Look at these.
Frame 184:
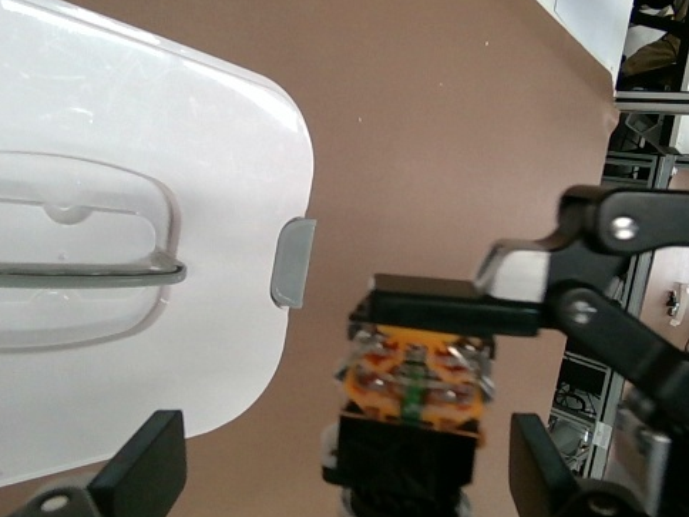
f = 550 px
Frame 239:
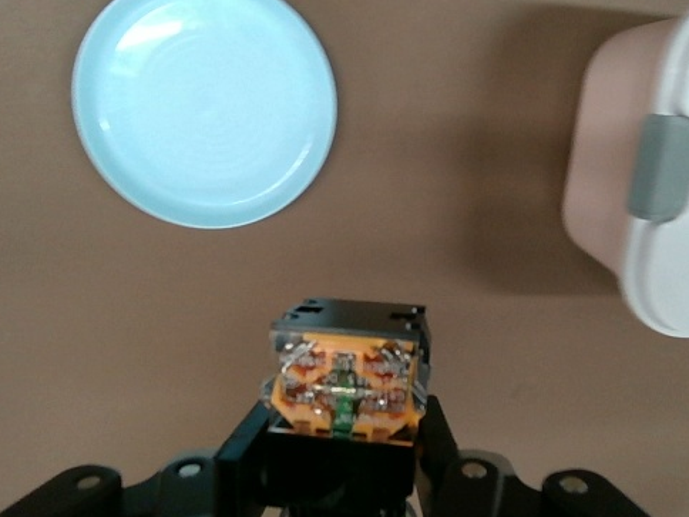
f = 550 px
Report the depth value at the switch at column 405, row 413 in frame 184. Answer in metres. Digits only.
0.171
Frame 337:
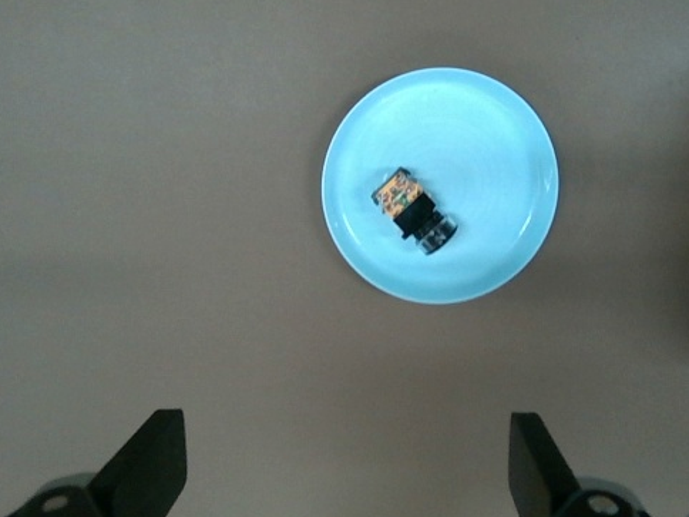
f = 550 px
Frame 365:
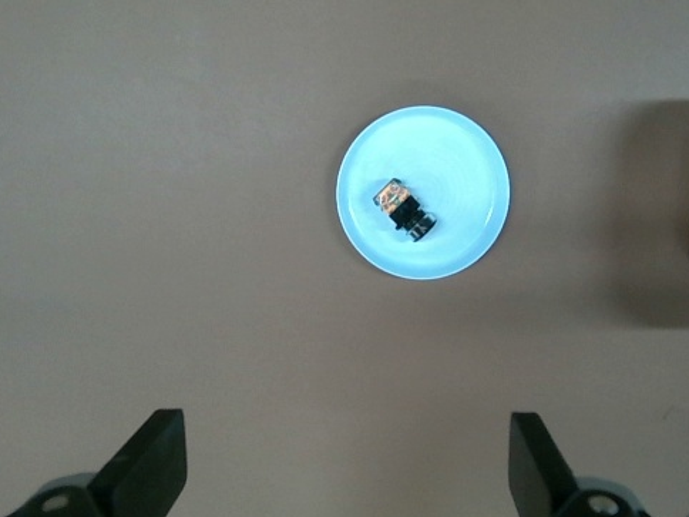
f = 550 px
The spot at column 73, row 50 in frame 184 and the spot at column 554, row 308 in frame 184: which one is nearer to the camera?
spot at column 554, row 308 in frame 184
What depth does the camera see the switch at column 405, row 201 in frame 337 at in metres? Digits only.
0.419
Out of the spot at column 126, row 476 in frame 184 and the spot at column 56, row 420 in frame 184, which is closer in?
spot at column 126, row 476 in frame 184
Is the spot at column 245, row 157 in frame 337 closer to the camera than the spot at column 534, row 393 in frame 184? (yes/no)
Yes.
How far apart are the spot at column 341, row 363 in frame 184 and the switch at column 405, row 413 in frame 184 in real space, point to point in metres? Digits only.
0.530
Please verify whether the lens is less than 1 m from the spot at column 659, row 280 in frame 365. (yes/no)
Yes.
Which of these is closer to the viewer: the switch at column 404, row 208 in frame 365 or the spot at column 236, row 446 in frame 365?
switch at column 404, row 208 in frame 365
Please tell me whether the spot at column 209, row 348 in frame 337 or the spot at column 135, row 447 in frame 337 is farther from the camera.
spot at column 209, row 348 in frame 337
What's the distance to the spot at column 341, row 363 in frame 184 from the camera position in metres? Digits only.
0.695
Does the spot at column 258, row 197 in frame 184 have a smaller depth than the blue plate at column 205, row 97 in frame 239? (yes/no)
Yes.
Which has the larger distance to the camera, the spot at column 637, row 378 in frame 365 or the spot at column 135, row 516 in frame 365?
spot at column 637, row 378 in frame 365
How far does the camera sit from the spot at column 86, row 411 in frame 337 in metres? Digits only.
0.515
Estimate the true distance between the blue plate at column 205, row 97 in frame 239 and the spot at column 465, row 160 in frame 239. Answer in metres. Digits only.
0.219
